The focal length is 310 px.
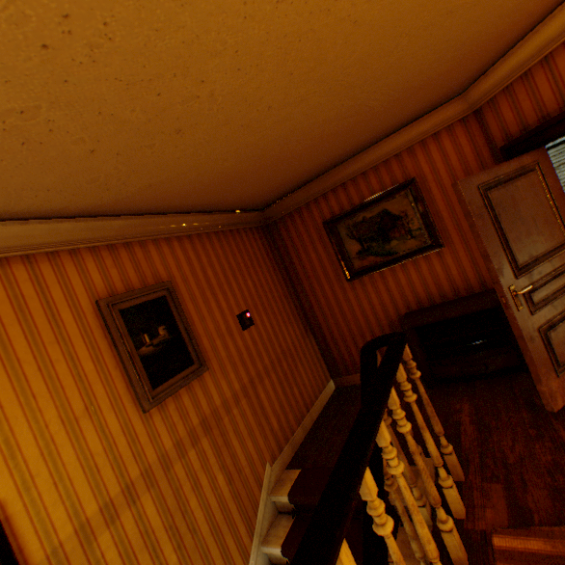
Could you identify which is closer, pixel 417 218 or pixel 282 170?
pixel 282 170

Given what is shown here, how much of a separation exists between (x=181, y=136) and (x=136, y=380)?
194cm

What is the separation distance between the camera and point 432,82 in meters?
2.82

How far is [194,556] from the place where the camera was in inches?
101

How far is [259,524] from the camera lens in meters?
3.15

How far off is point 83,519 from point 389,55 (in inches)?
147

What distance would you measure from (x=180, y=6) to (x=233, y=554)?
3874mm

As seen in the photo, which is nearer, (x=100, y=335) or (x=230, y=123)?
(x=230, y=123)

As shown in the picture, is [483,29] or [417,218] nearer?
[483,29]

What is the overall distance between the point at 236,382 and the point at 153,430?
3.48 ft

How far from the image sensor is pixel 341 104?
8.25ft

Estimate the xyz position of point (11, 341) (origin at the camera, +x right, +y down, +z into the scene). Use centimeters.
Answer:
(-178, 39, 208)

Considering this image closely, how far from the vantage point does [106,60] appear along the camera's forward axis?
127 centimetres

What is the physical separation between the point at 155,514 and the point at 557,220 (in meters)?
4.46

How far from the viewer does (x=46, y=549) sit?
1.91 m

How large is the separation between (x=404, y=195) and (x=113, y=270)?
3.54 m

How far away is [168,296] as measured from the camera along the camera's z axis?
3.12m

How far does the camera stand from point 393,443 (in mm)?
2364

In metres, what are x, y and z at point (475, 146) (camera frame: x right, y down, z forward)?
(2.30, -1.63, 3.57)

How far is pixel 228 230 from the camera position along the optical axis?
4.31 m

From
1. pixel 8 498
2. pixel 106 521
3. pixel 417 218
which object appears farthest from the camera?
pixel 417 218

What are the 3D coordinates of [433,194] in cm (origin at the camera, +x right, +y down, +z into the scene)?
(194, -114, 390)

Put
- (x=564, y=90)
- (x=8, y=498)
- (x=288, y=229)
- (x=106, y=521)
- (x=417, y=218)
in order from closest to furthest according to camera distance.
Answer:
1. (x=8, y=498)
2. (x=106, y=521)
3. (x=564, y=90)
4. (x=417, y=218)
5. (x=288, y=229)
